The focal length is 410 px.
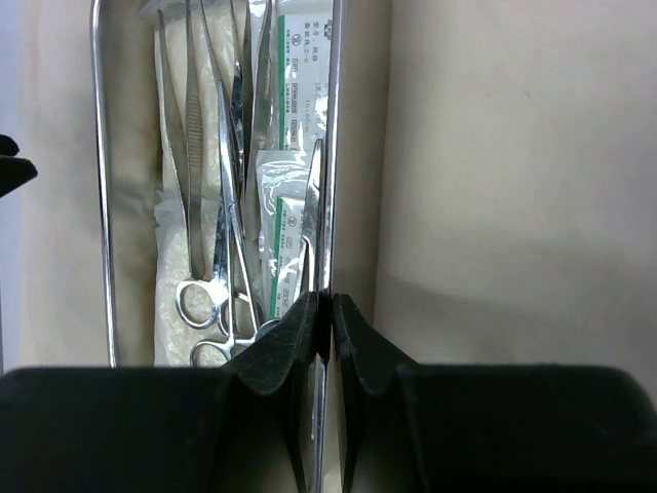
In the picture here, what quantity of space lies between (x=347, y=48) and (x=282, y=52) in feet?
0.15

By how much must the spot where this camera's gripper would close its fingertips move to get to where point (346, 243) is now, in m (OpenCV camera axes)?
(0.011, -0.019, 0.011)

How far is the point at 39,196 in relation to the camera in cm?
38.1

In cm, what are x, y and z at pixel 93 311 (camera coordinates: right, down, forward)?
(-19.7, 5.6, 34.0)

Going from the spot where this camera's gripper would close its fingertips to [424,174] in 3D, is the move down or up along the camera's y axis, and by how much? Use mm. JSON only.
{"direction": "up", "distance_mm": 45}

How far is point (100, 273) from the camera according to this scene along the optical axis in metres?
0.32

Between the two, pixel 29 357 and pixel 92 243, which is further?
pixel 29 357

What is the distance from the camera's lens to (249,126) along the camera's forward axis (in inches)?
7.69

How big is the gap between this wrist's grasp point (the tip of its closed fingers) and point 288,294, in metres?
0.04

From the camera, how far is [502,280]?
0.14m

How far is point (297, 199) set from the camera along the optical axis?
0.597 ft

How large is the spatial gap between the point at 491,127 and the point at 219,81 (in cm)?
13.8

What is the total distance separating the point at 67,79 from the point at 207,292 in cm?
23.7

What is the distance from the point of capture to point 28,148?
38.2cm

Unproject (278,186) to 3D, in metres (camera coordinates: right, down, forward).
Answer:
(-0.022, -0.027, 0.187)

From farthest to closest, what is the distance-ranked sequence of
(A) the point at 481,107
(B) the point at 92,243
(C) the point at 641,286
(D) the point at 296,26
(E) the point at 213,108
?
(B) the point at 92,243 > (E) the point at 213,108 > (D) the point at 296,26 > (A) the point at 481,107 > (C) the point at 641,286

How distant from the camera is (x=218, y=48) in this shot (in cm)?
20.5

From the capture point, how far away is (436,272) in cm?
15.1

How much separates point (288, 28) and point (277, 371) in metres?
0.16

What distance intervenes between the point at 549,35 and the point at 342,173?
3.11 inches

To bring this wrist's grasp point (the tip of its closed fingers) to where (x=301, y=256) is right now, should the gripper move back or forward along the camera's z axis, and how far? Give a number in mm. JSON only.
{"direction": "forward", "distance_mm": 32}

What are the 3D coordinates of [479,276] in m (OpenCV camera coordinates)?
(0.054, 0.011, 0.142)

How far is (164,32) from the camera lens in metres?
0.22

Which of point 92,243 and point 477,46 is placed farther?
point 92,243

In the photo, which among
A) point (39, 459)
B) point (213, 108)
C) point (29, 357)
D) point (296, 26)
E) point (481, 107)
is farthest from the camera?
point (29, 357)

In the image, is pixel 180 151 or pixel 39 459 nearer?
pixel 39 459

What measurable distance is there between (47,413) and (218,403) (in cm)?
1.3
